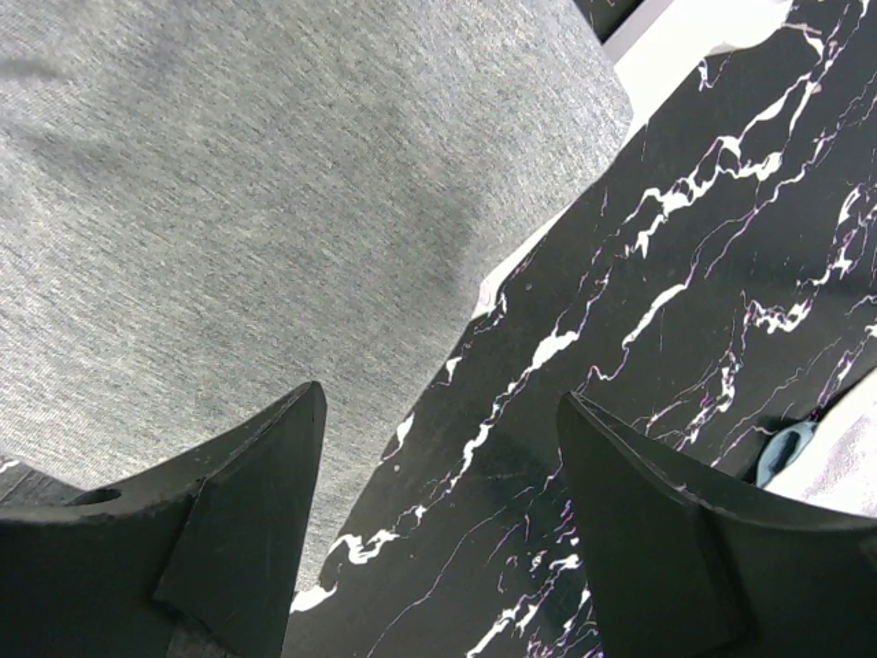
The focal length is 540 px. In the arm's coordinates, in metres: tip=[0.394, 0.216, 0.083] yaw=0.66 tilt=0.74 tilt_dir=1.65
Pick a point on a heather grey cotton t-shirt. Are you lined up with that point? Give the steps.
Heather grey cotton t-shirt: pixel (263, 198)
Where the gripper would land if lowered vertically: (379, 358)
Error right in the image: about -0.035 m
Error up in the image: about 0.055 m
Image right, in the arm's axes = (cos(yaw), sin(yaw)) = (cos(0.66), sin(0.66)) = (0.790, 0.613)
Image up, in the arm's axes = (-sin(yaw), cos(yaw)) = (-0.613, 0.790)
Move = error right * image right + error up * image up = -0.035 * (0.790, 0.613) + 0.055 * (-0.613, 0.790) = (-0.061, 0.022) m
Goal = tip + move = (0.394, 0.216) + (-0.061, 0.022) = (0.333, 0.238) m
Distance to move = sqrt((-0.061)^2 + 0.022^2) = 0.065 m
Lined up (within 0.02 m)? 0.065 >= 0.02, so no
